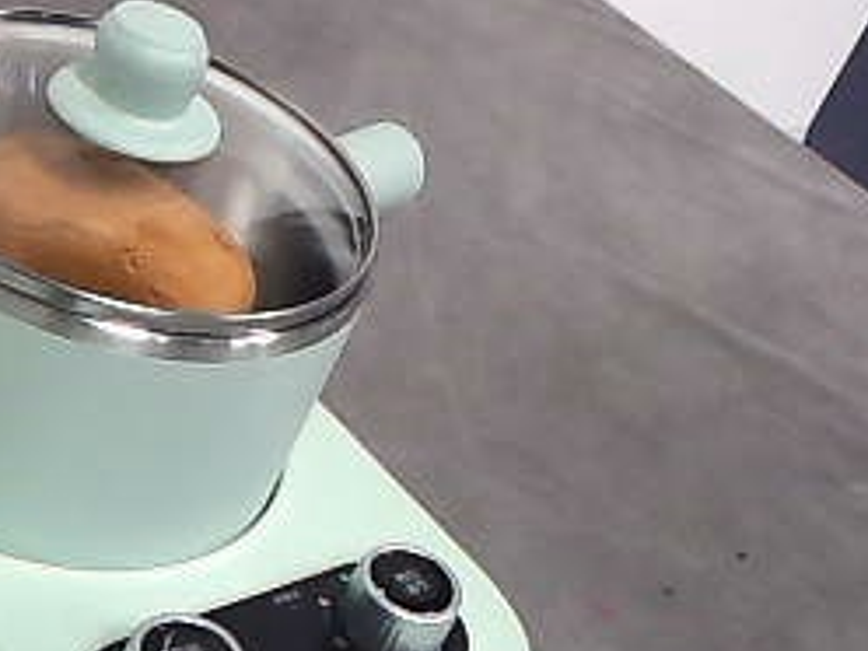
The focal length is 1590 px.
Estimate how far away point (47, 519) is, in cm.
44.3
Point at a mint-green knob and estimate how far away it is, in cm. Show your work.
Position in the image: (134, 103)
Endpoints: (133, 1), (133, 155)
Apparent span = 155 − 1 = 154 px
Actual span ≈ 4.2 cm
Distance from the camera = focal length × actual span ÷ apparent span = 1590 × 4.2 ÷ 154 = 43.4 cm
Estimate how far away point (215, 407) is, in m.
0.42
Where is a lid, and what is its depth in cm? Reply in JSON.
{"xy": [5, 131], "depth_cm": 48.4}
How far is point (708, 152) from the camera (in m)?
0.94
